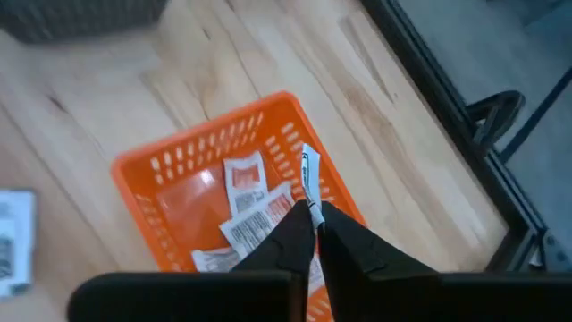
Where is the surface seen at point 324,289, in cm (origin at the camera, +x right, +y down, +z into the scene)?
(2.8, 9.1, 20.8)

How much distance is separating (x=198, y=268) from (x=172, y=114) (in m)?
0.108

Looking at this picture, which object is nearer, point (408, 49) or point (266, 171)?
point (266, 171)

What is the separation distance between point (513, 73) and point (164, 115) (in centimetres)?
251.8

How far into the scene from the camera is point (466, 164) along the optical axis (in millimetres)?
316

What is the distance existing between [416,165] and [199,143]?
216 mm

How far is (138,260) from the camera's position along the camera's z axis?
178mm

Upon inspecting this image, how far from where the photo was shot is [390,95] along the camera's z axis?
29.7 cm

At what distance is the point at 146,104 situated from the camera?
0.203 metres

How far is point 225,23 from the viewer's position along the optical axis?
0.245m

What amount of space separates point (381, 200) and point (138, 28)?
0.788 feet

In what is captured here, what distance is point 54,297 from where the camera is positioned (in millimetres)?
159

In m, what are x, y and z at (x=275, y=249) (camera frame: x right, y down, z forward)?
(-0.002, 0.020, 0.068)

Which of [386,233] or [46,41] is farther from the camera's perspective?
[386,233]

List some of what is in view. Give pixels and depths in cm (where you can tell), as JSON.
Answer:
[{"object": "packet", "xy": [309, 179]}, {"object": "orange tray", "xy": [170, 161], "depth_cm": 15.8}]

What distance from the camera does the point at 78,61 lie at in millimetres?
193

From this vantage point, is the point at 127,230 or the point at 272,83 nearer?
the point at 127,230

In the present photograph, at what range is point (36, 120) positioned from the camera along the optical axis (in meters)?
0.176
